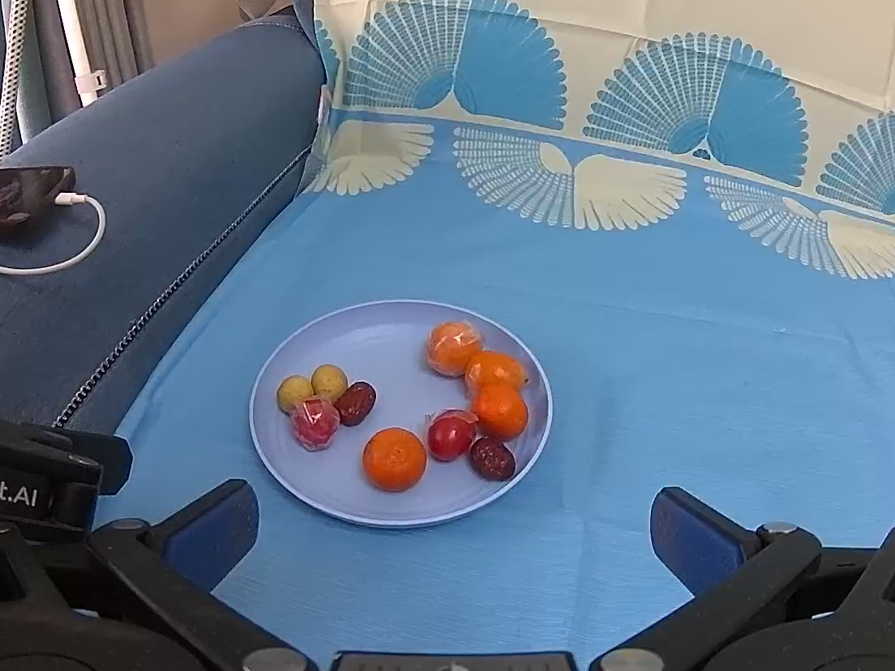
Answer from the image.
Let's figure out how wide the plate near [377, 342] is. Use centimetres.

roughly 19.8 cm

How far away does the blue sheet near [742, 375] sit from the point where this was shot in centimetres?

44.2 cm from the camera.

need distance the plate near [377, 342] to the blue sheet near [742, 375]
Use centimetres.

Around 28.7 cm.

